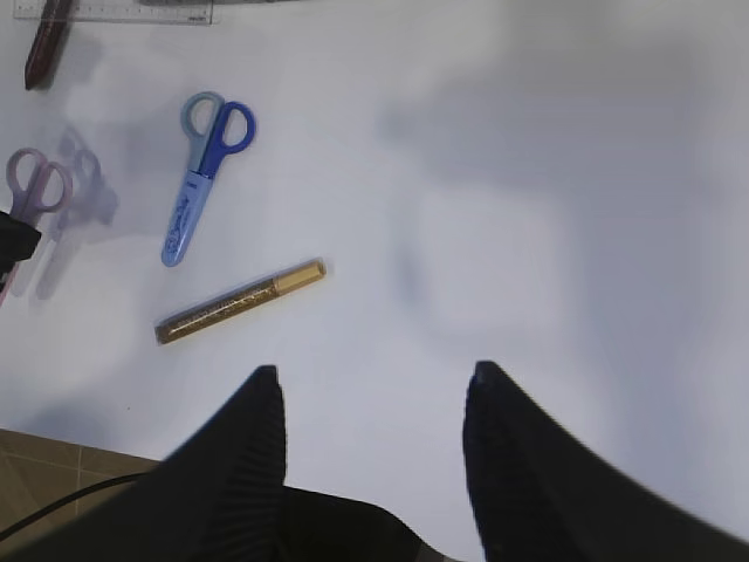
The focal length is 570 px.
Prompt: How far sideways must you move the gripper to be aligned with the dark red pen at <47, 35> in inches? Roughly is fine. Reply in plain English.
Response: My estimate is 9 inches left.

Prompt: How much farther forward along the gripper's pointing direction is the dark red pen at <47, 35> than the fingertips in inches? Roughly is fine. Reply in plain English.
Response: 14 inches more.

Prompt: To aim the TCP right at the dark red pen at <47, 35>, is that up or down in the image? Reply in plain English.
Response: In the picture, up.

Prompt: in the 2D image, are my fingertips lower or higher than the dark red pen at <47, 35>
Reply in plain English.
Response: In the 2D image, the fingertips appear lower than the dark red pen at <47, 35>.

